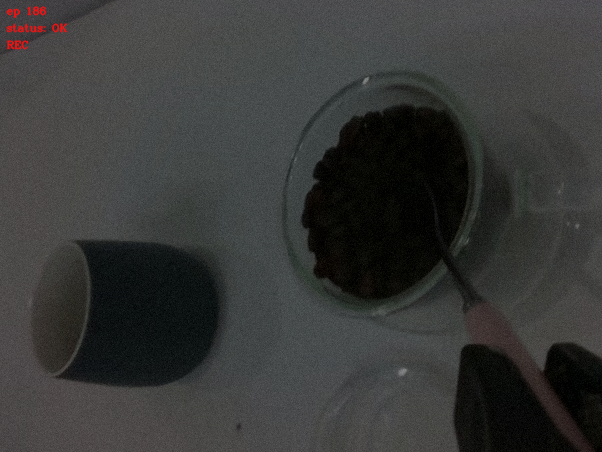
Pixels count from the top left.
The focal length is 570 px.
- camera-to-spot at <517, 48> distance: 259 millimetres
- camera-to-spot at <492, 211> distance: 246 millimetres
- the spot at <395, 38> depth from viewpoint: 309 millimetres
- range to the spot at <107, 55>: 550 millimetres
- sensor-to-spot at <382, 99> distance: 227 millimetres
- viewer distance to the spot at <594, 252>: 222 millimetres
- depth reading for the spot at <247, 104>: 388 millimetres
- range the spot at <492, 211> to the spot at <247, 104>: 200 millimetres
